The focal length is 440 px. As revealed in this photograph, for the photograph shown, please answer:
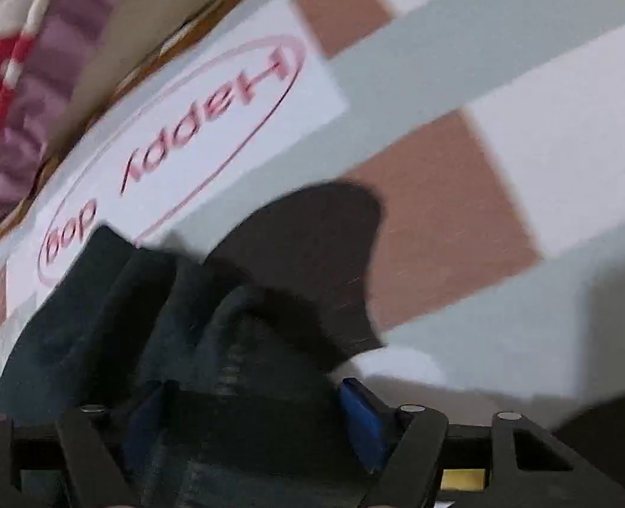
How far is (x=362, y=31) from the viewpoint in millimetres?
175

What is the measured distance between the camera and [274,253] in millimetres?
172

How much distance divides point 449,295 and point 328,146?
7.5 centimetres

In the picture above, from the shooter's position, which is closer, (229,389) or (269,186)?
(229,389)

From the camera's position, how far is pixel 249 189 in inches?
7.33

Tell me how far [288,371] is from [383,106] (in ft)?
0.342

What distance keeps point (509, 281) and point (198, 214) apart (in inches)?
5.36

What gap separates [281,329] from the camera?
159 mm

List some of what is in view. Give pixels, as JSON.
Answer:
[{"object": "jeans", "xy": [161, 329]}]

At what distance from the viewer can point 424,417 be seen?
0.296 ft

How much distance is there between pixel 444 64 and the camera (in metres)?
0.153

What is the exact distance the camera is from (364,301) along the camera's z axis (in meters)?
0.150

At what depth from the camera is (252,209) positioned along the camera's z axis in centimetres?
18.3

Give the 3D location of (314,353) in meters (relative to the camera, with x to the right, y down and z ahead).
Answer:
(0.001, 0.035, 0.152)

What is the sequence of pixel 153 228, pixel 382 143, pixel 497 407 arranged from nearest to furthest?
pixel 497 407, pixel 382 143, pixel 153 228

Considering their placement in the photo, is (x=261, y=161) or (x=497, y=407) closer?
(x=497, y=407)

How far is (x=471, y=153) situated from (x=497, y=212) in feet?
0.074

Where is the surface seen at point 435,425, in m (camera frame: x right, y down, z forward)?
(0.027, 0.036, 0.087)
